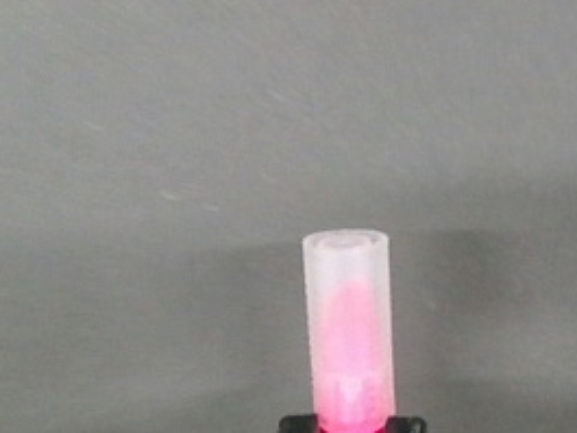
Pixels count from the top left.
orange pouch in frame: No
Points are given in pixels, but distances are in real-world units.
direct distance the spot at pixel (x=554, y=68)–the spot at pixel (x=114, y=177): 0.102 meters
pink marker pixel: (x=349, y=357)
